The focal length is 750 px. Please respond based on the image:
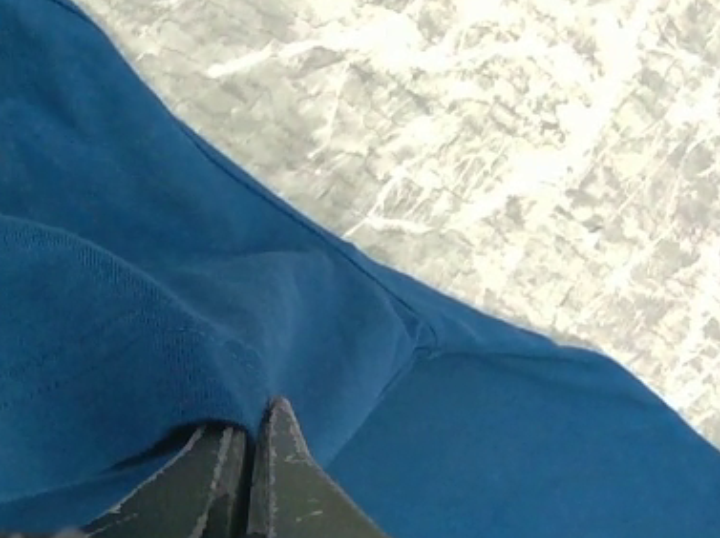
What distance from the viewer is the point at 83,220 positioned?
0.233 m

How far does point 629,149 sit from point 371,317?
167mm

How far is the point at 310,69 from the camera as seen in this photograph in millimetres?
285

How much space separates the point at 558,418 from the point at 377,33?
196mm

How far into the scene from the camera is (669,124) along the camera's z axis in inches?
15.08

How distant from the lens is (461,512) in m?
0.338

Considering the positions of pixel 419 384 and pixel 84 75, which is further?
pixel 419 384

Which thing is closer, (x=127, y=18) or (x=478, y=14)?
(x=127, y=18)

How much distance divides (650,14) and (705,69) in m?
0.046

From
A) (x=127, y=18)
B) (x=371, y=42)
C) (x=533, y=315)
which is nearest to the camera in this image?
(x=127, y=18)

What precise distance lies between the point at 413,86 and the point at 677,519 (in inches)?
11.05

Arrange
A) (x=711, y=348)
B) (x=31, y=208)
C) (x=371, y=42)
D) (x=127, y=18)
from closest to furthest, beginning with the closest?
(x=31, y=208) < (x=127, y=18) < (x=371, y=42) < (x=711, y=348)

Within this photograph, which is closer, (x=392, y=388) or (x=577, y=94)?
(x=392, y=388)

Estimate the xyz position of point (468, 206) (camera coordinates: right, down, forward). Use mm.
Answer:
(46, -26, 327)

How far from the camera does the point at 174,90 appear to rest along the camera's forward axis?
0.853 feet

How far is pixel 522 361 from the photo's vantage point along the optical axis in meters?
0.348

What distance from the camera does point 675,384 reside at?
1.328 feet

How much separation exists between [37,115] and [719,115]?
0.331 m

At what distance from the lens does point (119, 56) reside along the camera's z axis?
9.43 inches

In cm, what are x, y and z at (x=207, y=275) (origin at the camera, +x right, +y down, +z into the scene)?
(-4.9, 0.2, 23.6)

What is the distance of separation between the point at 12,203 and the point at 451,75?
0.597ft

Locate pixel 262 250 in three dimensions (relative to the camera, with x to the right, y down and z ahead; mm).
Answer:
(-35, -6, 268)

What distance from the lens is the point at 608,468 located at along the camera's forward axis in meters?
0.384
